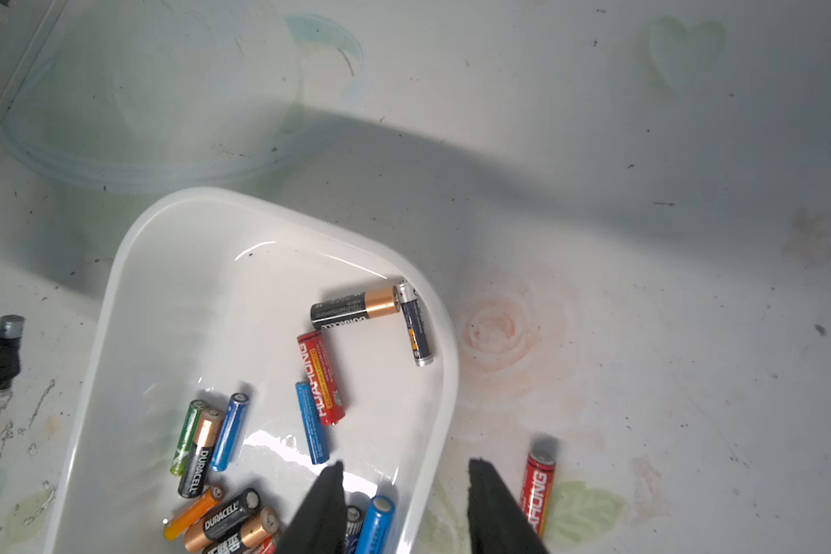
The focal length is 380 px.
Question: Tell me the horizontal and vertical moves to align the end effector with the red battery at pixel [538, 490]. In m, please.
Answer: 0.071 meters right and 0.092 meters down

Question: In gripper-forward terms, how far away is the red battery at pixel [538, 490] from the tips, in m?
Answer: Roughly 0.058 meters

